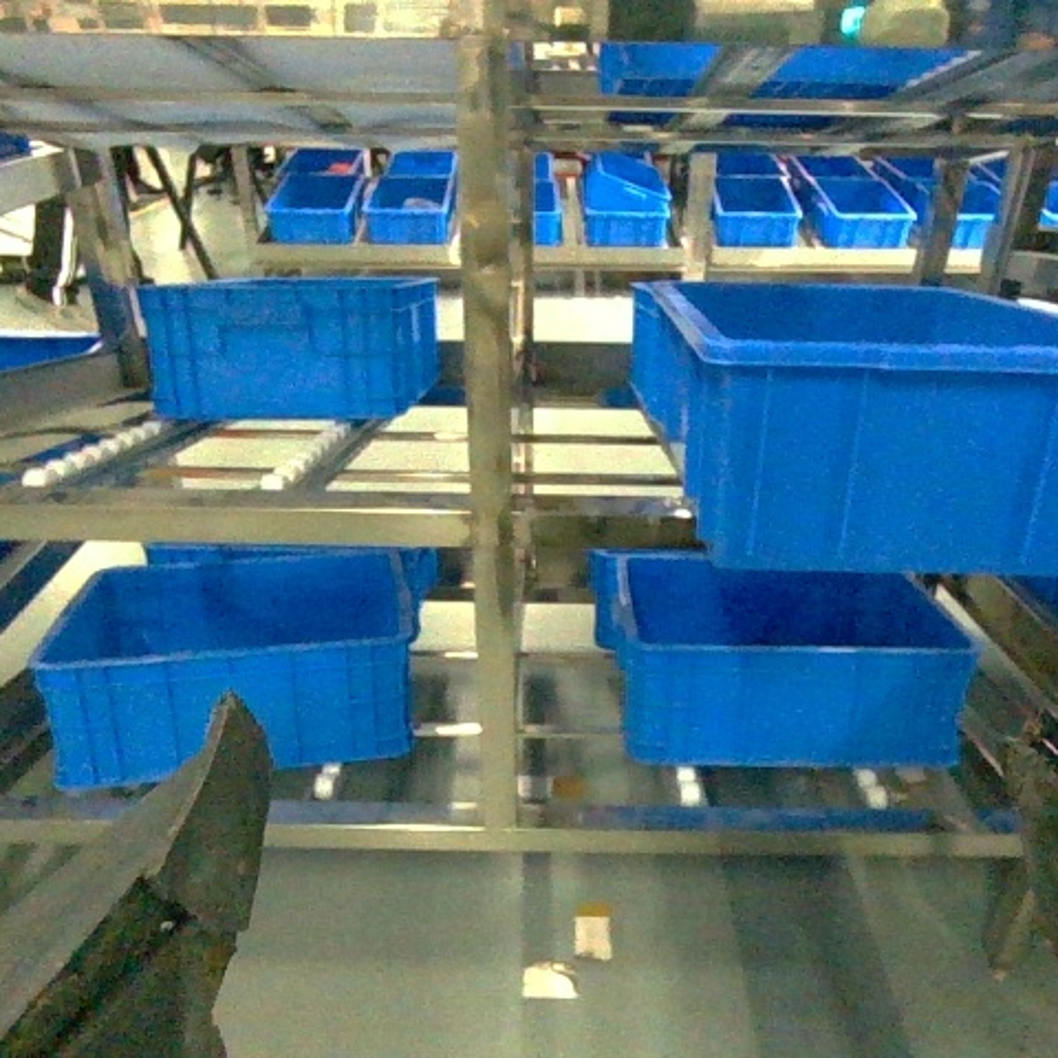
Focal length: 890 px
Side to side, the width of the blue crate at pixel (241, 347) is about 16.4 cm.
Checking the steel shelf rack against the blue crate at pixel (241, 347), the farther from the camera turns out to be the blue crate.
